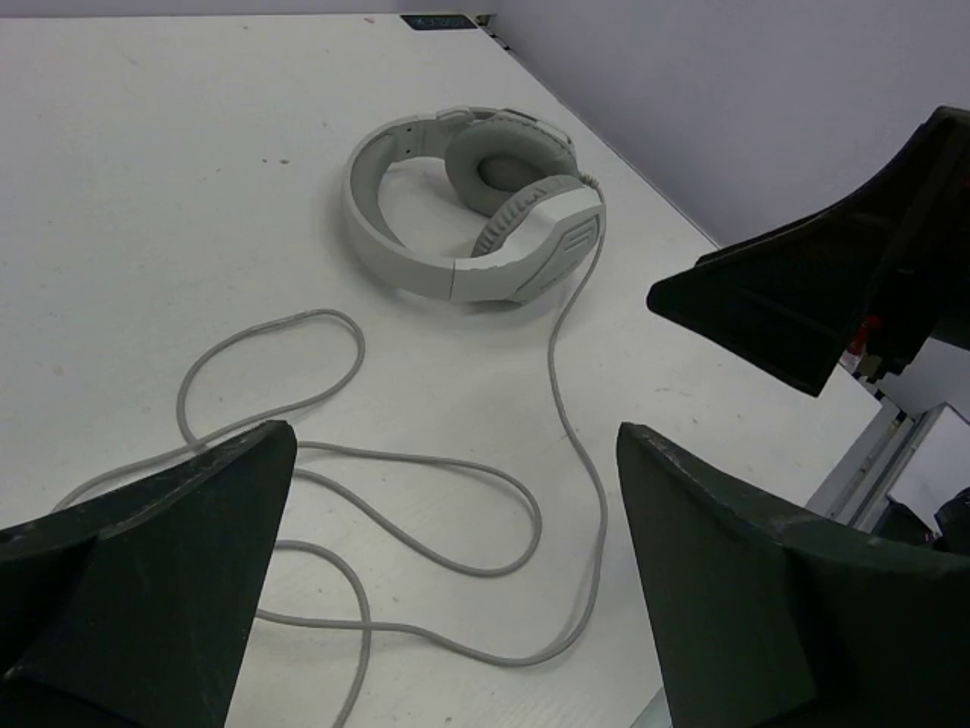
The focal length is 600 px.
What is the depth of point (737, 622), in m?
0.081
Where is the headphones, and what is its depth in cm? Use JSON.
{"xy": [510, 163], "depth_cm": 50.5}
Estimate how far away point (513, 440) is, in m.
0.419
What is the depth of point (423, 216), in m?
0.524
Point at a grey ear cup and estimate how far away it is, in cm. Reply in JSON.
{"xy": [510, 216], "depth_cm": 43.3}
